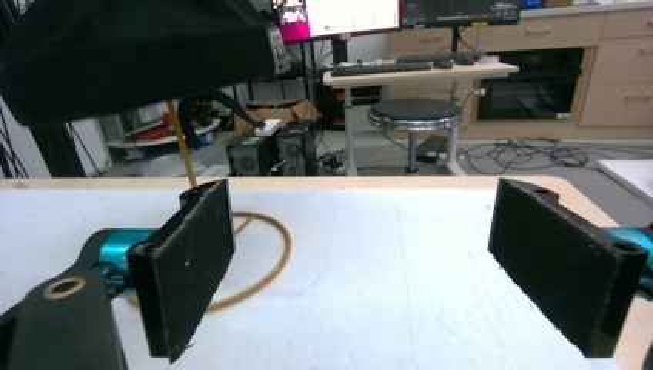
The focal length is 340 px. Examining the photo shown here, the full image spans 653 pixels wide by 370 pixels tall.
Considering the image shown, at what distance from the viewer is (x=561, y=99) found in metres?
2.268

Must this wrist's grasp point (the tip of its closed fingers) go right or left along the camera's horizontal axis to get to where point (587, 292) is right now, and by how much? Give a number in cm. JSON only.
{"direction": "right", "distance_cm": 4.4}

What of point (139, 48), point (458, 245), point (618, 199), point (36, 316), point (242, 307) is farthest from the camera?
point (618, 199)

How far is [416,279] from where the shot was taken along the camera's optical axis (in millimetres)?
278

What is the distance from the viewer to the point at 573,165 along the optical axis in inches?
78.81

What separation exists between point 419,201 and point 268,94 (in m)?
3.060

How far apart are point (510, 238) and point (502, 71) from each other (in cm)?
149.0

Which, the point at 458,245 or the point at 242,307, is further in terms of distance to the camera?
the point at 458,245

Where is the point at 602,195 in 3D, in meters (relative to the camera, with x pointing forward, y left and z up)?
(1.668, -1.388, -0.053)

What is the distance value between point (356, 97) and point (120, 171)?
5.905 feet

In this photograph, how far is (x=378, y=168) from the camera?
2.130m

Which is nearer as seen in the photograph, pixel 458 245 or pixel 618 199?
pixel 458 245

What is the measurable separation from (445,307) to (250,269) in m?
0.171

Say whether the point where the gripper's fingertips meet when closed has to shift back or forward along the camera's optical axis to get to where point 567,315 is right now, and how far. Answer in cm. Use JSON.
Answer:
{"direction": "back", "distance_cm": 3.9}

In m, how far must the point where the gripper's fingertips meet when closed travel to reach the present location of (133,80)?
0.158

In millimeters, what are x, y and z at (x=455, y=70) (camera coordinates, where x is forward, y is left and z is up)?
(1381, -532, 473)

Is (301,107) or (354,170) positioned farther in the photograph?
(301,107)

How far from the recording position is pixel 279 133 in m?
1.800

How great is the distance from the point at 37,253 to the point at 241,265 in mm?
238

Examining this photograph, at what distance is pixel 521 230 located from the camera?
0.290 ft

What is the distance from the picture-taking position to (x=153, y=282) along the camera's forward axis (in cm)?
6.2

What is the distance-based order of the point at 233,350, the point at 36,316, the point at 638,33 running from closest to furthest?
the point at 36,316 → the point at 233,350 → the point at 638,33

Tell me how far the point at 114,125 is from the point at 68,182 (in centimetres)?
238.2

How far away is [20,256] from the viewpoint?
0.357m

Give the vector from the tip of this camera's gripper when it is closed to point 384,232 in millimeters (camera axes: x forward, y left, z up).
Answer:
(234, -51, -42)

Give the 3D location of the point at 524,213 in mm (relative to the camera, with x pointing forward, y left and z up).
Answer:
(87, -52, -8)

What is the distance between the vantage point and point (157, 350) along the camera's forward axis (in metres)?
0.066
